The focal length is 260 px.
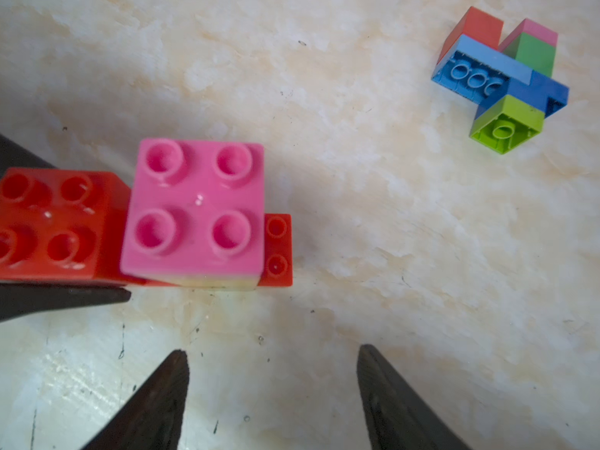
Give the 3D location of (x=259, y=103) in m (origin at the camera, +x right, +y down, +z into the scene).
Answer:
(-0.035, -0.094, 0.209)

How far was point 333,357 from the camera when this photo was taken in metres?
0.169

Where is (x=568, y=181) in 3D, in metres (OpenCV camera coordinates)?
(0.229, -0.035, 0.249)

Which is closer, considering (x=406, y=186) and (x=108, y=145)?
(x=108, y=145)

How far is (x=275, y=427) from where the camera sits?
151 mm

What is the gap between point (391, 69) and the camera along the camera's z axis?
0.814 feet

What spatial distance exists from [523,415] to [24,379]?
0.978 feet

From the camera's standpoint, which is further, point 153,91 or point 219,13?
point 219,13

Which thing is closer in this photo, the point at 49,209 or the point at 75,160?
the point at 49,209

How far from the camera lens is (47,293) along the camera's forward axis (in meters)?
0.084

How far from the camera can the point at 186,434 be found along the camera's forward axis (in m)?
0.141

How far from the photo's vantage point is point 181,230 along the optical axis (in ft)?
0.197

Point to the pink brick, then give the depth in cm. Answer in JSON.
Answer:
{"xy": [192, 209], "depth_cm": 6.1}

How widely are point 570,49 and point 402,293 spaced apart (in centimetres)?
33.0

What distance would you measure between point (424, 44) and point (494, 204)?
160mm

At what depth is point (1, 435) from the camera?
122mm

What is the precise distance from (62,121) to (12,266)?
0.160m

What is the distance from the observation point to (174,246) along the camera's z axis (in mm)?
58
